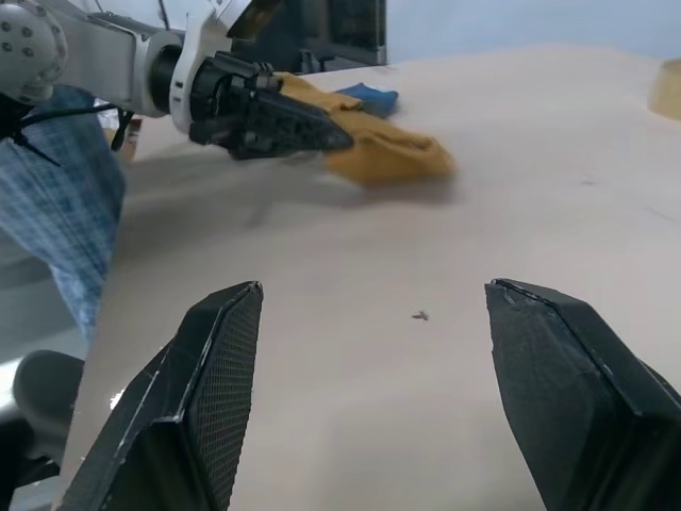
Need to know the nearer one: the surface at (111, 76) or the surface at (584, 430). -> the surface at (584, 430)
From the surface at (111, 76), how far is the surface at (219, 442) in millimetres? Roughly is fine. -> around 310mm
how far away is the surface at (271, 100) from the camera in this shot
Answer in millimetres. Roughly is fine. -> around 282mm
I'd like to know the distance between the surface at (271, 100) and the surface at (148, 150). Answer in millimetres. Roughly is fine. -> around 240mm
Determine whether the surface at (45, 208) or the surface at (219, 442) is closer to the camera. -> the surface at (219, 442)
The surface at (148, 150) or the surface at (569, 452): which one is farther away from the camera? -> the surface at (148, 150)
